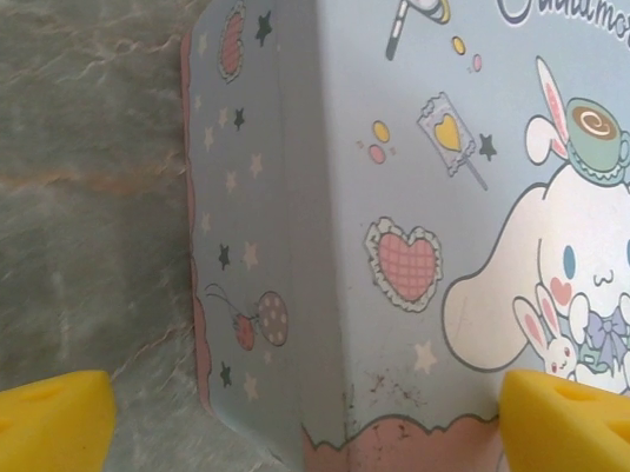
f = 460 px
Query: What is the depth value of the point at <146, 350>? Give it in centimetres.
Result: I'd estimate 13 centimetres.
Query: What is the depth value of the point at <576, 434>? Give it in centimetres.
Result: I'd estimate 7 centimetres.
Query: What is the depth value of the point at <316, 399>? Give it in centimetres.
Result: I'd estimate 8 centimetres.
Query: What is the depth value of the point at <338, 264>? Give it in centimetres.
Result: I'd estimate 7 centimetres.
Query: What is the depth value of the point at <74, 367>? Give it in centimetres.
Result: I'd estimate 12 centimetres.
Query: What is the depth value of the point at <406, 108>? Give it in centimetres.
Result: I'd estimate 8 centimetres.
